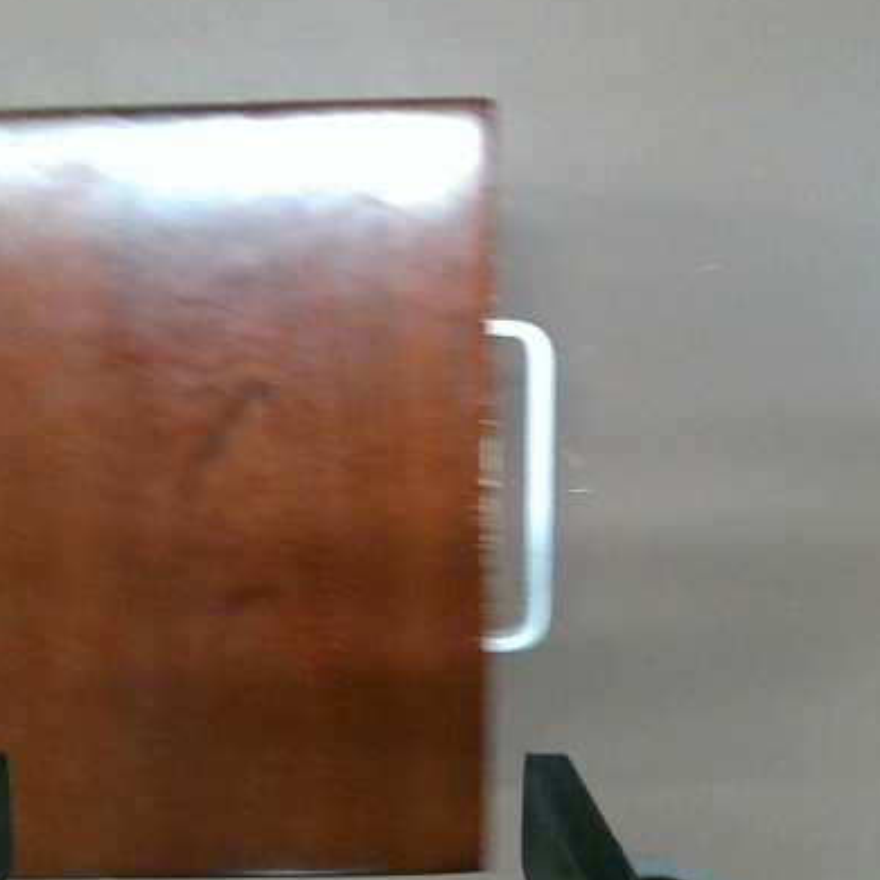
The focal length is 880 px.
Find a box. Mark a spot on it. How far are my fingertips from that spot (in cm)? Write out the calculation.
Where the fingertips would meet: pixel (268, 776), depth ~ 16.4 cm
Box: pixel (195, 495), depth ~ 37.7 cm
Ahead = object depth - fingertip depth = 37.7 - 16.4 = 21.3 cm
Right of the fingertips ~ -4.5 cm
Down from the fingertips ~ -4.1 cm
Total distance = sqrt(ahead**2 + right**2 + down**2) = sqrt(21.3**2 + (-4.5)**2 + (-4.1)**2) = 22.2 cm
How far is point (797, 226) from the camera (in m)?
0.559
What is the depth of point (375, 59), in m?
0.548
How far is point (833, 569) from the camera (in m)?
0.590
